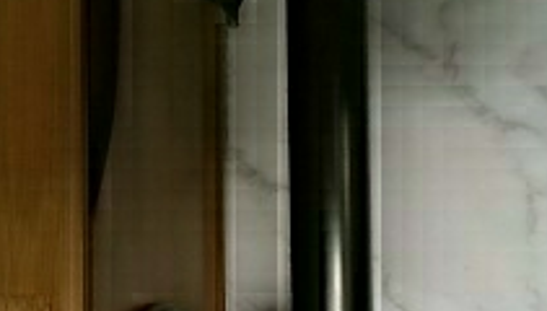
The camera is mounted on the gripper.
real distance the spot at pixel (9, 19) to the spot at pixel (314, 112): 7.7 cm
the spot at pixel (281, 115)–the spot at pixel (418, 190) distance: 5.7 cm
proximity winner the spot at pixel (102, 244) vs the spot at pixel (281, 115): the spot at pixel (102, 244)
